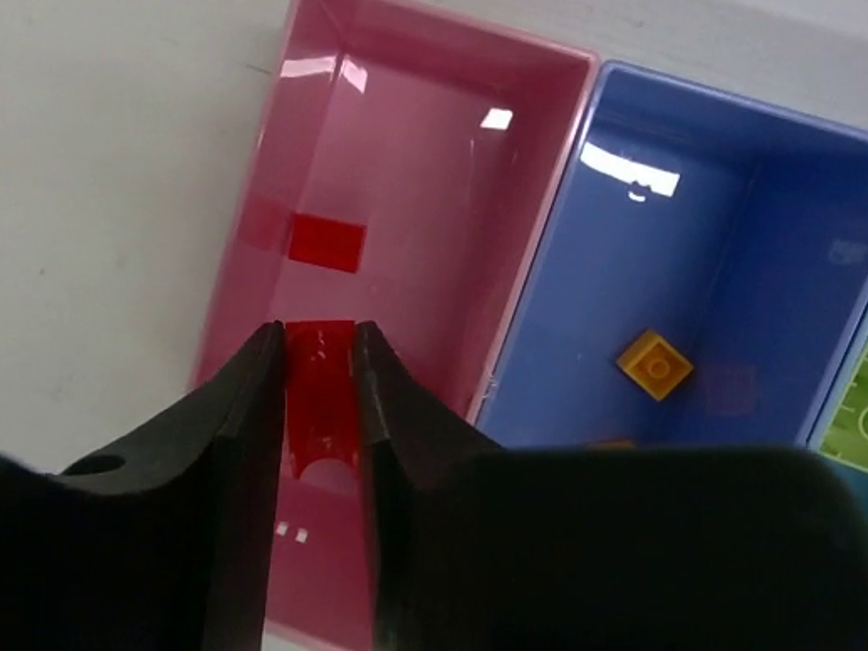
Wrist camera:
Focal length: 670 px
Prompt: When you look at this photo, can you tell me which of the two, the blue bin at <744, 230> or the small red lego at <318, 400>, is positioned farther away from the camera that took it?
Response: the blue bin

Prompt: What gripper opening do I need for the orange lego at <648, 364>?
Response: about 2.0cm

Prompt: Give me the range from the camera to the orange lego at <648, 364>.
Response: about 21.8cm

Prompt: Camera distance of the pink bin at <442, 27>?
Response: about 16.8cm

